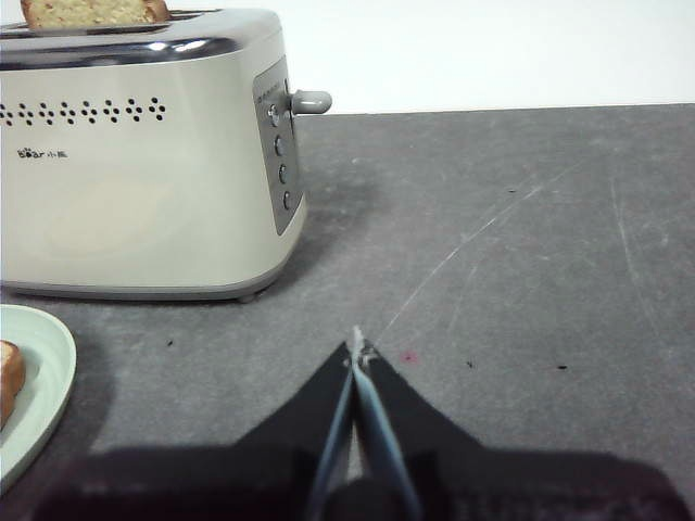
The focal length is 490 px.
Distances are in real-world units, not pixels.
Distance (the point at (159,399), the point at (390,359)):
5.5 inches
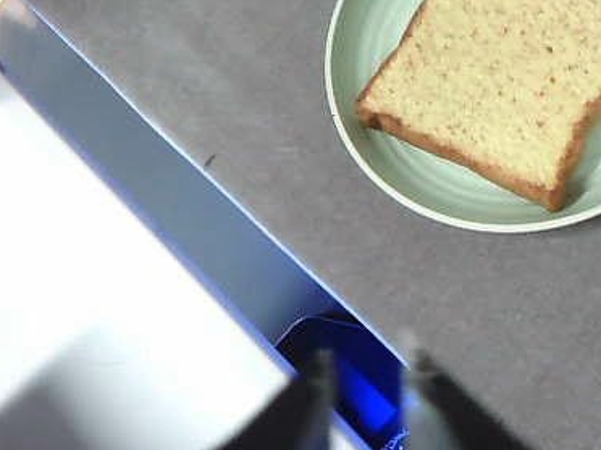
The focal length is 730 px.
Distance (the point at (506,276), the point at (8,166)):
12.7 inches
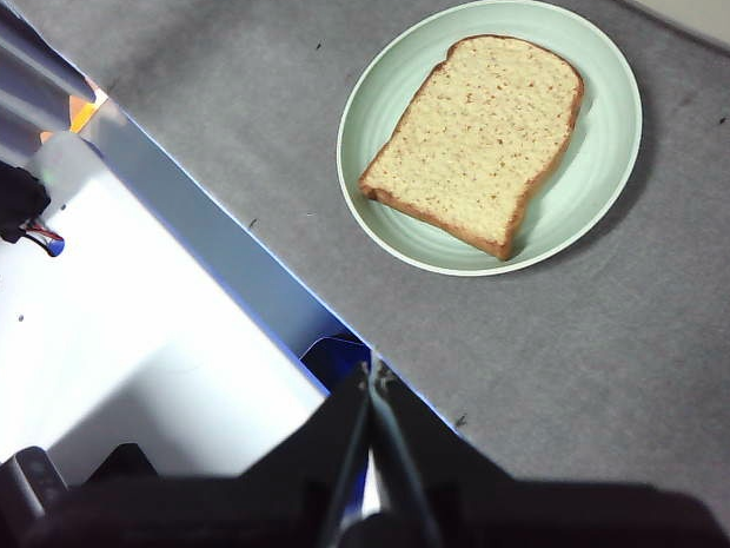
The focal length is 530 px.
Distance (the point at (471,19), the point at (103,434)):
16.4 inches
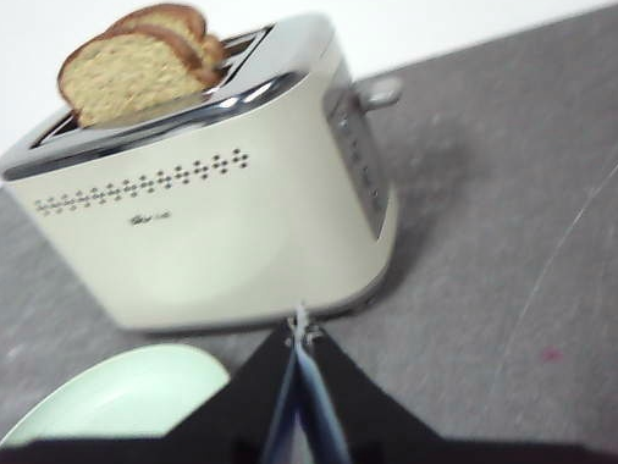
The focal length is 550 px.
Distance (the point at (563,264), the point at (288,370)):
12.1 inches
